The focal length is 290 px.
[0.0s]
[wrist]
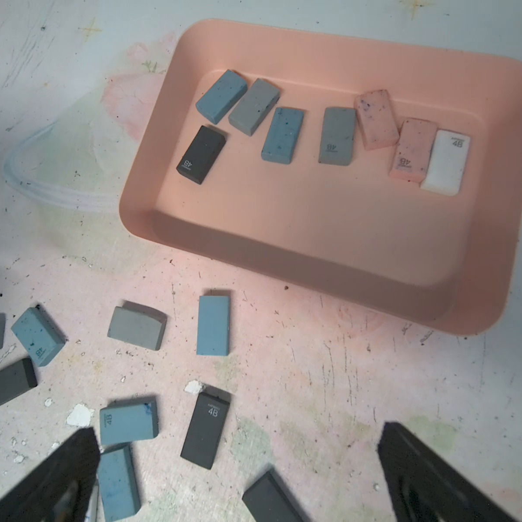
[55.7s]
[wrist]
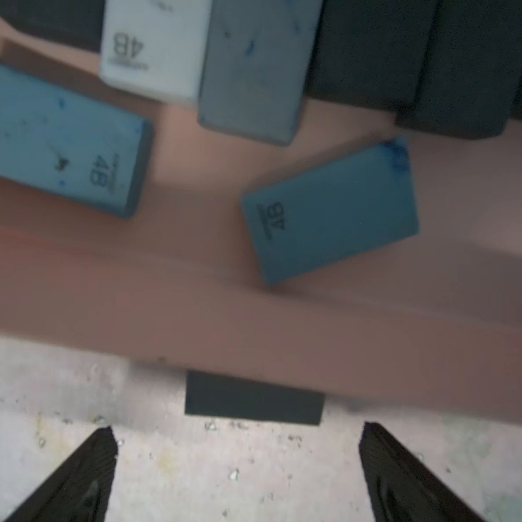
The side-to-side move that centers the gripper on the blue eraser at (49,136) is 4.6 cm to the left.
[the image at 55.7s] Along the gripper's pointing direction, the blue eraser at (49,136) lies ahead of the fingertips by 1.7 cm.
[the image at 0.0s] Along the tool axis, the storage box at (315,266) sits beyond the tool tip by 15.4 cm.
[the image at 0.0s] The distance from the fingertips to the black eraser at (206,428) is 14.1 cm.
